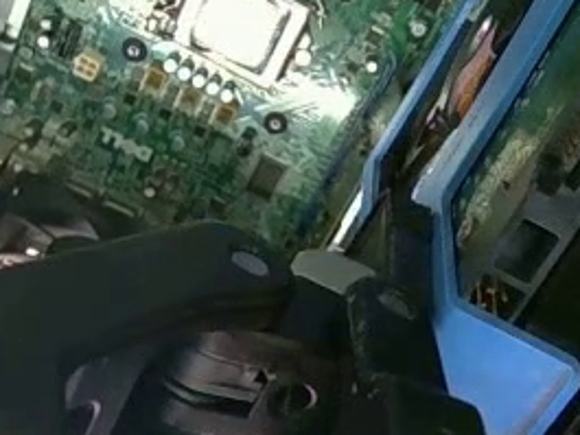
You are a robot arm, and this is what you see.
Of the spot at pixel [384, 302] and the spot at pixel [47, 414], the camera is closer to the spot at pixel [47, 414].
Measured from the camera, the spot at pixel [467, 383] is 12.5 centimeters away.
In the comparison between the spot at pixel [270, 219] and the spot at pixel [108, 261], the closer to the camera is the spot at pixel [108, 261].
Judging by eye, the spot at pixel [318, 116] is 45.2 centimeters from the camera.
The z-distance from the camera to the spot at pixel [403, 3] is 42.6 centimeters.
The spot at pixel [270, 219] and the spot at pixel [403, 3] sit about 13.2 centimeters from each other.
